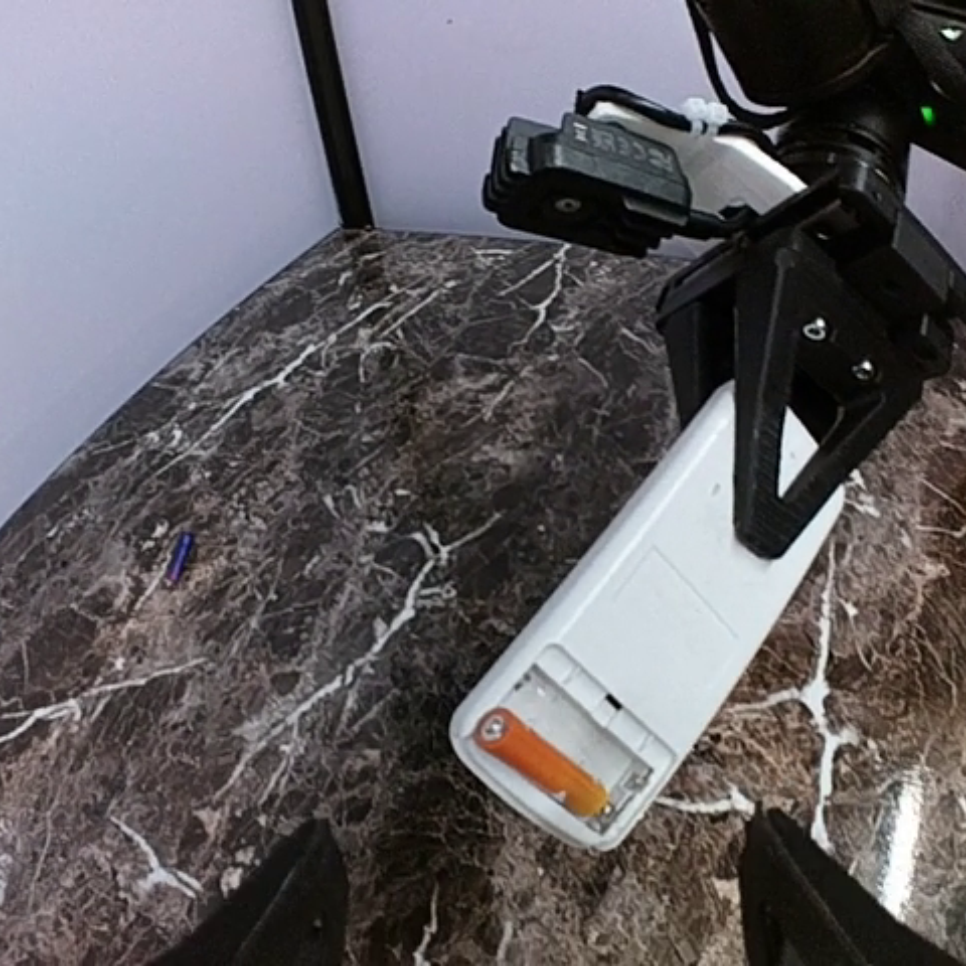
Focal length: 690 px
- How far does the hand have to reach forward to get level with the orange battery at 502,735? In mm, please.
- Around 48 mm to go.
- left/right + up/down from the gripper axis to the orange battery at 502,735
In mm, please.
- Move the gripper 9 mm to the left and 23 mm down.
